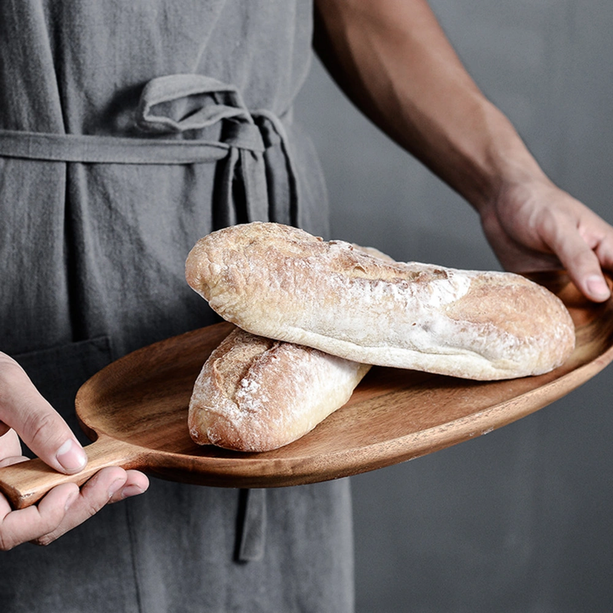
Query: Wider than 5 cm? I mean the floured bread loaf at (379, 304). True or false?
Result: True
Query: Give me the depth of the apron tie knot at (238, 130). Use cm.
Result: 83.1 cm
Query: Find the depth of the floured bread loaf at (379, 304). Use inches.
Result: 28.9 in
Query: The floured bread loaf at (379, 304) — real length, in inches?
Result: 10.8 in
